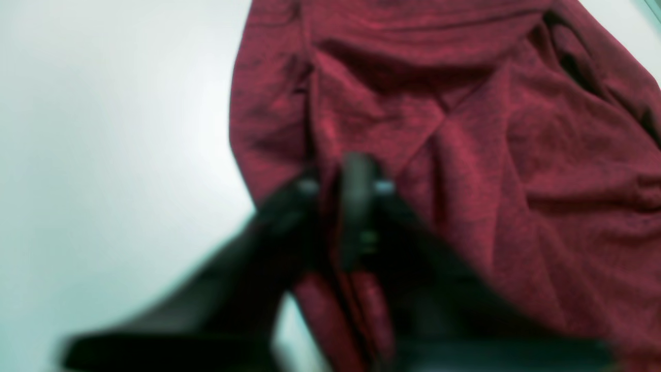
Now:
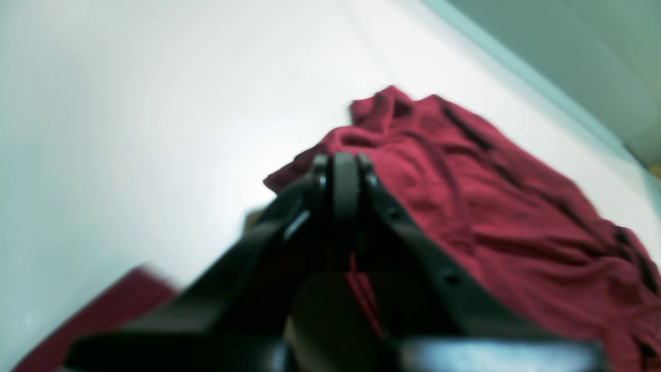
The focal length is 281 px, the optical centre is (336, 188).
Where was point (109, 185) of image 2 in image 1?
out of view
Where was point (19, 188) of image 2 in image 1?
out of view
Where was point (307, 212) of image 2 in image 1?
on the gripper
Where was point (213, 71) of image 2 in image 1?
out of view
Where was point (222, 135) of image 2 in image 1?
out of view
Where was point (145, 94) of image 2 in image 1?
out of view
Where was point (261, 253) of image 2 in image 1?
on the gripper
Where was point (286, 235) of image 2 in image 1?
on the gripper
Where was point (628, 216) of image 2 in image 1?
out of view
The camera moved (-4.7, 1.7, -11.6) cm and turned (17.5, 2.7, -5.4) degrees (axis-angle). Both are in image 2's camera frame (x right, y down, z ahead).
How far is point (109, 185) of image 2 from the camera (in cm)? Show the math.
Same point in image 1: out of view, so can't triangulate
Depth ≈ 16.1 cm
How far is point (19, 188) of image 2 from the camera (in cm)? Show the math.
Same point in image 1: out of view, so can't triangulate
Depth ≈ 14.3 cm
